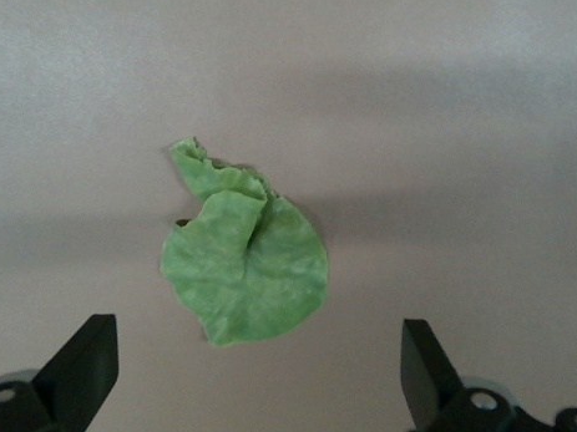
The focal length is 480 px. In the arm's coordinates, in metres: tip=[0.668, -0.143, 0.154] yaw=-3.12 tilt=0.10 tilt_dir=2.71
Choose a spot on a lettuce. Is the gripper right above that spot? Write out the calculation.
Lettuce: pixel (242, 262)
Spot straight below the gripper: (254, 227)
Gap right in the picture ≈ -0.009 m
Gap up in the picture ≈ -0.024 m
Picture right, in the arm's axes = (cos(yaw), sin(yaw)) = (cos(-3.12), sin(-3.12)) = (-1.000, -0.022)
Picture up, in the arm's axes = (-sin(yaw), cos(yaw)) = (0.022, -1.000)
Move = gap right × picture right + gap up × picture up = -0.009 × (-1.000, -0.022) + (-0.024) × (0.022, -1.000) = (0.008, 0.024) m
New position = tip + move = (0.668, -0.143) + (0.008, 0.024) = (0.676, -0.119) m
Distance to move = √(0.008² + 0.024²) = 0.025 m
Lined up (within 0.02 m)? 0.025 ≥ 0.02, so no
